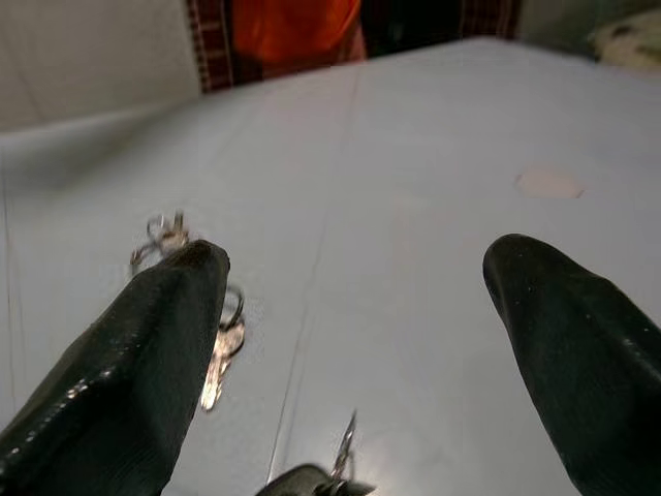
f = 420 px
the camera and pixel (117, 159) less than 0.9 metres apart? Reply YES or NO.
YES
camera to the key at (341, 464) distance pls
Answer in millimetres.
163 millimetres
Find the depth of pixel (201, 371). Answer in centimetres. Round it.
9 centimetres
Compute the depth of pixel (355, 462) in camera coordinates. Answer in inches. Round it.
6 inches
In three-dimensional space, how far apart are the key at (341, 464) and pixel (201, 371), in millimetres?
101 millimetres
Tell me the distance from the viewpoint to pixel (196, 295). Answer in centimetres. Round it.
8 centimetres
